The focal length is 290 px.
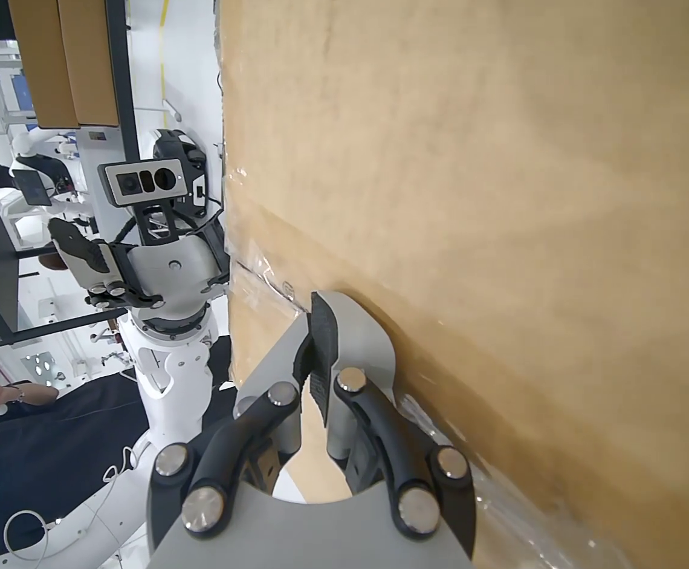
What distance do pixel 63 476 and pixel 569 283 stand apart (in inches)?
35.75

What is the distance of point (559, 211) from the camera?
0.069 meters

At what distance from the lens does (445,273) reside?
0.092m

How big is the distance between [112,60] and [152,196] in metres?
0.356

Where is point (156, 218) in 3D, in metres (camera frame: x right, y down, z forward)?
(-0.169, -0.058, 0.248)

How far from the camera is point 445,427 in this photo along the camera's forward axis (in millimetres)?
106

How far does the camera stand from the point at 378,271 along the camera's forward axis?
10.8 cm

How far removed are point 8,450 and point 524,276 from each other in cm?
96.4

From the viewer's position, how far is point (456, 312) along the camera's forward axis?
0.303 ft

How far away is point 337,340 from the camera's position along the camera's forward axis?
88mm

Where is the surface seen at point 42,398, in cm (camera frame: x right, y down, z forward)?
(-76.7, 28.9, 64.0)

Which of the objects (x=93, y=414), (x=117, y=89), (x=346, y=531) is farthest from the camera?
(x=93, y=414)

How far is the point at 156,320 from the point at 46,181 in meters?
1.941

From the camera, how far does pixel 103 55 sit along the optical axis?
38.5cm

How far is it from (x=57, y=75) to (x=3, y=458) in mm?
754

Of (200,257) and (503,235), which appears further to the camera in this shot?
(200,257)

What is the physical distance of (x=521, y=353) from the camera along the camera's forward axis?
82 millimetres

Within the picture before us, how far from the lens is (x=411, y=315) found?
0.104 metres

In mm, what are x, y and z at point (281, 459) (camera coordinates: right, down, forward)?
(-18, 51, 81)

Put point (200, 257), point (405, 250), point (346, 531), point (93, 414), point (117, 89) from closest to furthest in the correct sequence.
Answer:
point (346, 531) < point (405, 250) < point (200, 257) < point (117, 89) < point (93, 414)

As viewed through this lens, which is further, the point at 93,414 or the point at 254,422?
the point at 93,414

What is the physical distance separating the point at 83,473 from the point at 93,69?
784 millimetres

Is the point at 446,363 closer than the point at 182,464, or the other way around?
the point at 182,464
